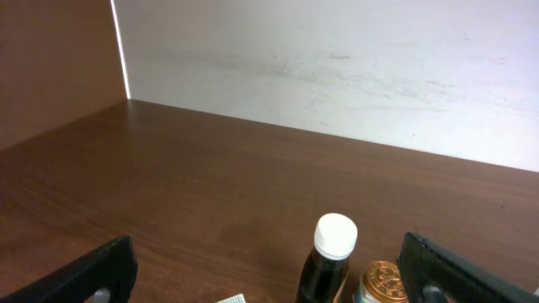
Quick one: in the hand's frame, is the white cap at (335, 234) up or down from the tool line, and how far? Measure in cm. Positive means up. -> -7.0
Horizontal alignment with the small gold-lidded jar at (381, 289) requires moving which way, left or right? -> right
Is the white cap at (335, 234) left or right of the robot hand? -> right
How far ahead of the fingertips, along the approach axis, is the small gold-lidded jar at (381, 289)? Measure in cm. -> 8.2
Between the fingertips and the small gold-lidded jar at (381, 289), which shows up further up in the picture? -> The fingertips.
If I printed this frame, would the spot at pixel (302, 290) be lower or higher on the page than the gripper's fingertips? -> Lower.
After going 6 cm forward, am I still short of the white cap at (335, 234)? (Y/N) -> Y.
